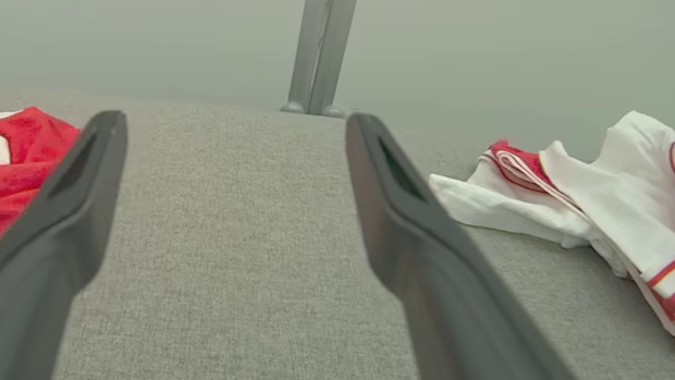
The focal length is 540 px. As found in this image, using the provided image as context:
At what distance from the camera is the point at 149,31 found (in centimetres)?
74.3

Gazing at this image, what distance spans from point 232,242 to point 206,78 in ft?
1.75

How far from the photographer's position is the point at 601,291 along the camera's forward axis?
377mm

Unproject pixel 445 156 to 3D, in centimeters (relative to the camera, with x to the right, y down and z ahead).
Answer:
(9.4, -3.2, 50.2)

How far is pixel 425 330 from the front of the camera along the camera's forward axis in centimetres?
7.6

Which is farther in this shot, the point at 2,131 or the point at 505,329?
the point at 2,131

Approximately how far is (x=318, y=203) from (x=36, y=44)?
593mm

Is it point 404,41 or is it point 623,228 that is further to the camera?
point 404,41

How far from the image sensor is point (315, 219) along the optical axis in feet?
1.22

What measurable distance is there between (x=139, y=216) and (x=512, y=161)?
27.1 cm

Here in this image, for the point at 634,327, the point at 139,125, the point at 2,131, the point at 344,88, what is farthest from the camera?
the point at 344,88

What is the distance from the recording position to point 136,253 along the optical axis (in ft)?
1.00

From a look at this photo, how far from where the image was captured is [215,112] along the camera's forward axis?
19.22 inches

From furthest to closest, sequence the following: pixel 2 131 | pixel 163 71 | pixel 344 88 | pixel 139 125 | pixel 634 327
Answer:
1. pixel 344 88
2. pixel 163 71
3. pixel 139 125
4. pixel 634 327
5. pixel 2 131

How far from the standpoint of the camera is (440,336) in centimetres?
7.2

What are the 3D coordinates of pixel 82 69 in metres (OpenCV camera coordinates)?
(-0.391, -0.183, 0.754)

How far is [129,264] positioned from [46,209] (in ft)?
0.78

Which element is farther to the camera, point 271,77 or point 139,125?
point 271,77

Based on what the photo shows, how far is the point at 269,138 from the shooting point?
462mm

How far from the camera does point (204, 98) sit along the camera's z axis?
0.82 m

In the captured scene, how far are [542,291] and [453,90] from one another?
584 mm

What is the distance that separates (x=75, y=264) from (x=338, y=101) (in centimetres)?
81.2

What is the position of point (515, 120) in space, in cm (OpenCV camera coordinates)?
(29.1, -12.0, 95.4)
